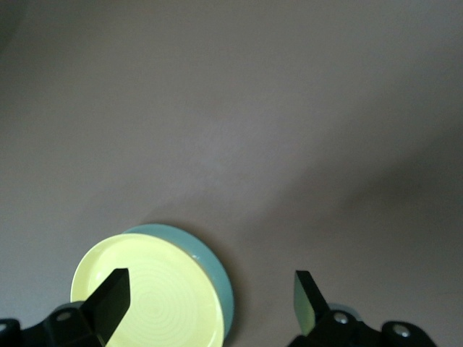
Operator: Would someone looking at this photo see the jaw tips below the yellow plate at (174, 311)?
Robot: No.
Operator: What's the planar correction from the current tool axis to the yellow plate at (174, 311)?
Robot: Left 5.1 cm, then down 10.1 cm.
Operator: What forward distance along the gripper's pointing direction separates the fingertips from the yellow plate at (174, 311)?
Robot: Approx. 12.3 cm.
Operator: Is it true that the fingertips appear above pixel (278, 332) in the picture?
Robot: Yes.
